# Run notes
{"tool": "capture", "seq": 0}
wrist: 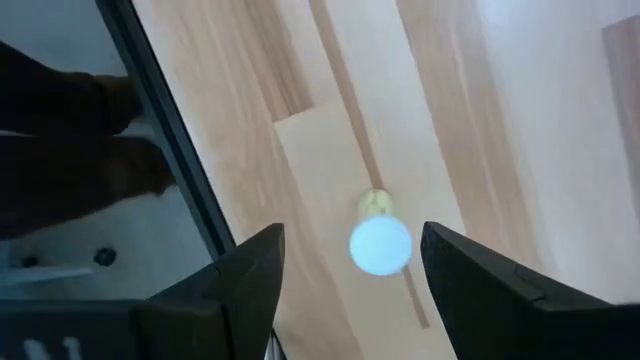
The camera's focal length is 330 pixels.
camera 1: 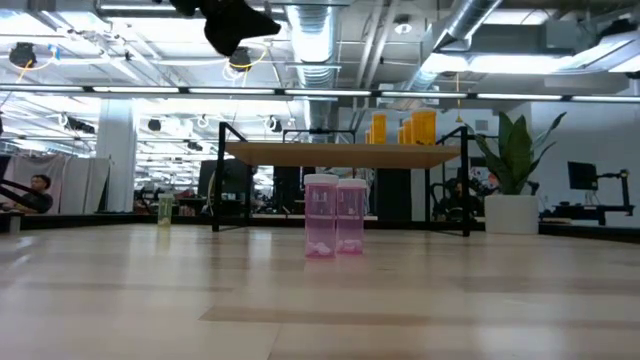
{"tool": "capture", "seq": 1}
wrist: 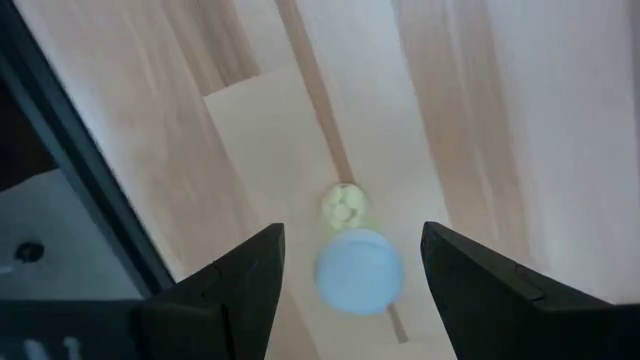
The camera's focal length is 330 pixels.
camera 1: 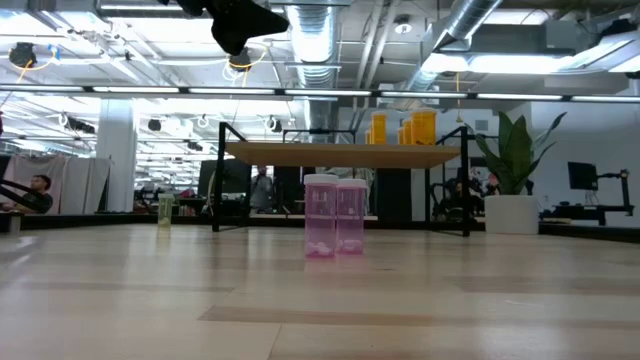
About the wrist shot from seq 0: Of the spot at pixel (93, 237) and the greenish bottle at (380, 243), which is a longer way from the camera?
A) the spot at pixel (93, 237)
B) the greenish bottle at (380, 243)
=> A
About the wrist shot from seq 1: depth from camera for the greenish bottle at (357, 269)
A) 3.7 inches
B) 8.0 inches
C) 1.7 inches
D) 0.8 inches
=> A
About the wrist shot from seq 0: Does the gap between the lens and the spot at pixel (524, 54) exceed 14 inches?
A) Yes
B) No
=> B
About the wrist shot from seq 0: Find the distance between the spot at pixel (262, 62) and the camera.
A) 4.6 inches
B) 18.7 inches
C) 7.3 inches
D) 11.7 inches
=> C
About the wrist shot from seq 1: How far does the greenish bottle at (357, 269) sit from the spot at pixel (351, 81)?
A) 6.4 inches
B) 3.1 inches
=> B
